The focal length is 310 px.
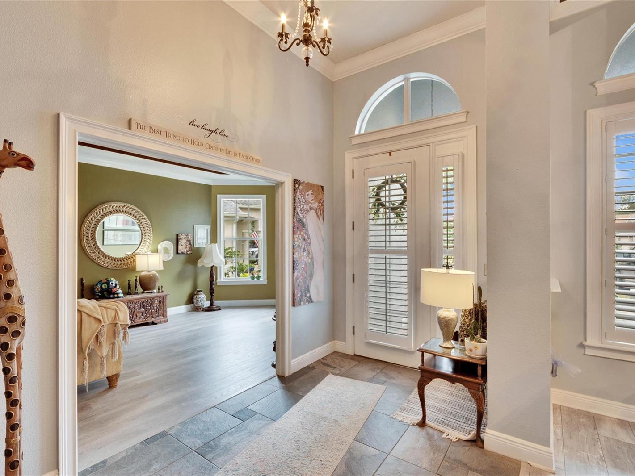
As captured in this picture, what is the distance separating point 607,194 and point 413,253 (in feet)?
5.34

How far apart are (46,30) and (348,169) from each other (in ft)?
9.51

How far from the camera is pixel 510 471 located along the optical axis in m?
1.89

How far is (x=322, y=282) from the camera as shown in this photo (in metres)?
3.72

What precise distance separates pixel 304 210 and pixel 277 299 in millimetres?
1016

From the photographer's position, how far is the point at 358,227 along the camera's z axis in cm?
376

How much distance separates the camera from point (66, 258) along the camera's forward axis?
172 centimetres

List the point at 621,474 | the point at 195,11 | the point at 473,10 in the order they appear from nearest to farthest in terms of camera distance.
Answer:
the point at 621,474 < the point at 195,11 < the point at 473,10

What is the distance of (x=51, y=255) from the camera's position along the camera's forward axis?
66.1 inches

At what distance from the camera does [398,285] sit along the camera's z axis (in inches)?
137

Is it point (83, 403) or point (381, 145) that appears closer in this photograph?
point (83, 403)

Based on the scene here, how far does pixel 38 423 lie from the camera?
5.27 ft

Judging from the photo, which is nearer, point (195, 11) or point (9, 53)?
point (9, 53)

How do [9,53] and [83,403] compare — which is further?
[83,403]

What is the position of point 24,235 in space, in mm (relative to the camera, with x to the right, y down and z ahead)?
(-1542, -15, 1583)

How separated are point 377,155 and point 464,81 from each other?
111cm

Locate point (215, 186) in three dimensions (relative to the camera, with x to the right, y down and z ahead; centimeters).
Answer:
(-237, -118, 707)

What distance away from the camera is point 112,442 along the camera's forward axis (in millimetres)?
2111

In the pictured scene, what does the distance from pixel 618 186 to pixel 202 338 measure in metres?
4.97

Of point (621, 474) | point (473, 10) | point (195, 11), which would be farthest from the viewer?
point (473, 10)

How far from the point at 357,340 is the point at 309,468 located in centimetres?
196

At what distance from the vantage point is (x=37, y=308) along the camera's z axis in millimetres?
1622

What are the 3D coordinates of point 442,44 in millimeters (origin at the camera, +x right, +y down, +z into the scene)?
(1301, -2023, 3265)
